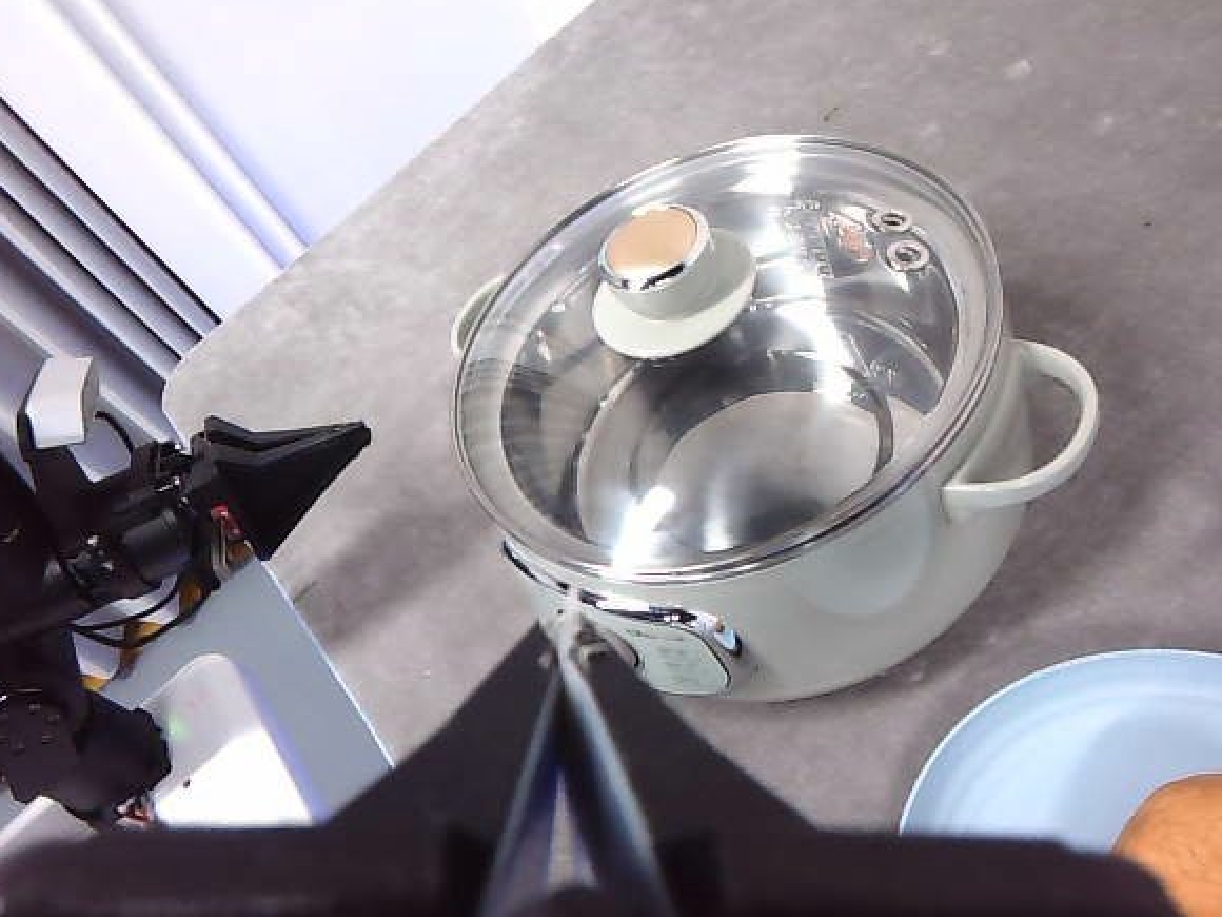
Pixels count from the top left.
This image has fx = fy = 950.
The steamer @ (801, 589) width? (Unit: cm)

It measures about 22.7 cm.

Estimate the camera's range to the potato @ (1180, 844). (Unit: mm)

Close to 307 mm.

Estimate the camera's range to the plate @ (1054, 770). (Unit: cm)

Looks like 38.0 cm.

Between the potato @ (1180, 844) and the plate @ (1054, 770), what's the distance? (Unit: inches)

approx 2.9 in

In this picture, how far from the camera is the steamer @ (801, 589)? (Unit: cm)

35.4 cm, roughly.

